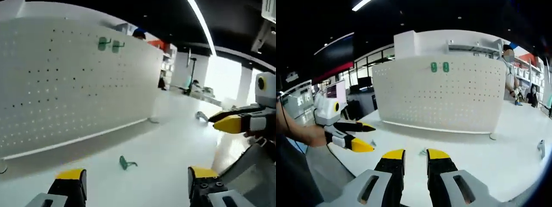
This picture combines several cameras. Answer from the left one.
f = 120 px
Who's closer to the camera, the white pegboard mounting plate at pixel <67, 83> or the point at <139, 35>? The white pegboard mounting plate at pixel <67, 83>.
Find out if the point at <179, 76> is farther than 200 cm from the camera Yes.
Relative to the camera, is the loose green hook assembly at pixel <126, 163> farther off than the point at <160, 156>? No.
